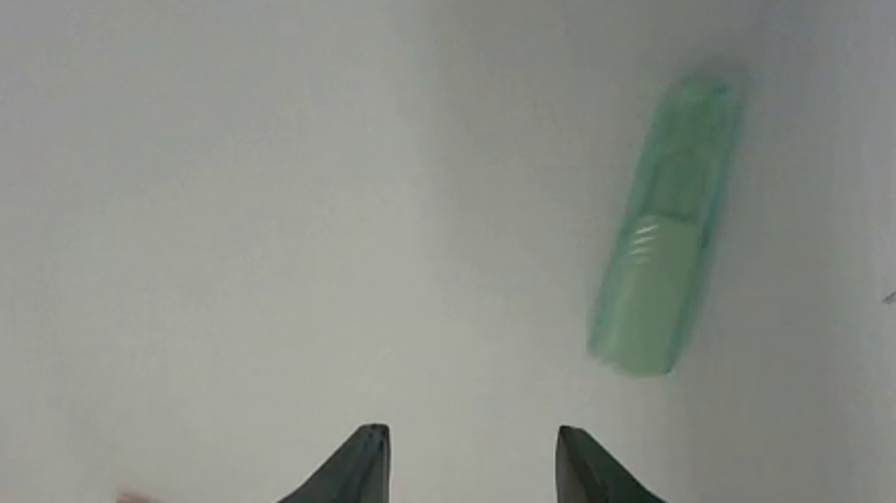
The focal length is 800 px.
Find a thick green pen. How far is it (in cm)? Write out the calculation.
Location: (649, 297)
Edge pixels: (627, 373), (715, 79)
Apparent span = √((715 − 627)² + (373 − 79)²) = 307 px
Real span ≈ 9.2 cm
Distance from the camera = focal length × real span ÷ apparent span = 800 × 9.2 ÷ 307 = 24.0 cm
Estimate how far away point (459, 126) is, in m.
0.24
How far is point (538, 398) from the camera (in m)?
0.27
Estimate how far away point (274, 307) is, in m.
0.28
